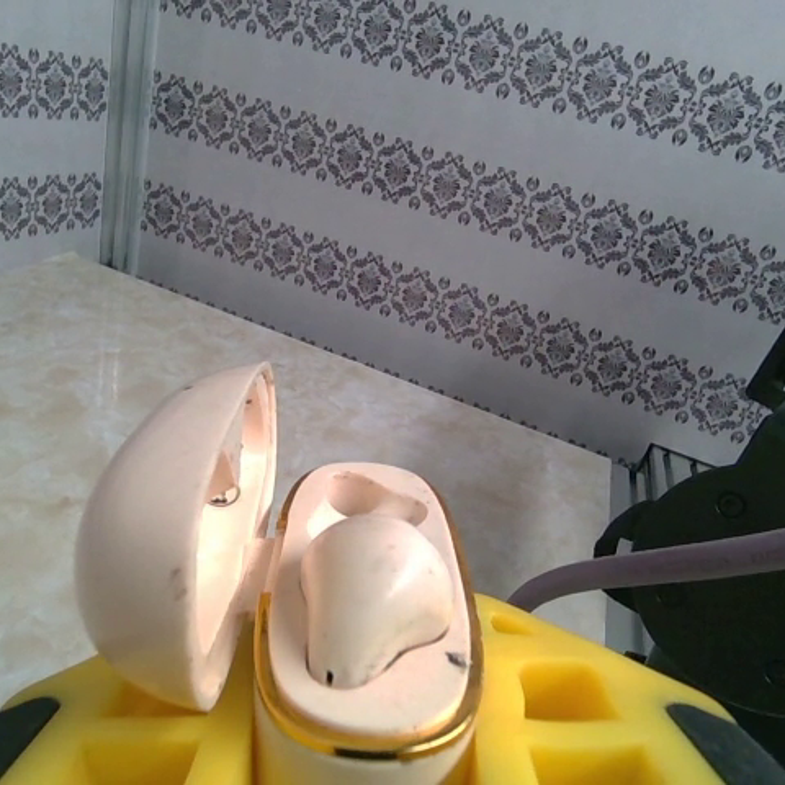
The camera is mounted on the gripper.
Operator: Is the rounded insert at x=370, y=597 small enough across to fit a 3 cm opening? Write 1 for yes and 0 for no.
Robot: 1
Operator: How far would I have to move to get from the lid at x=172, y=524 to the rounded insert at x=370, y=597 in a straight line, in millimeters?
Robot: 19 mm
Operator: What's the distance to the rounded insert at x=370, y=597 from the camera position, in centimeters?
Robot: 5.9 cm
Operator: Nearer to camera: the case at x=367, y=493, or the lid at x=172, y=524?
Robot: the lid
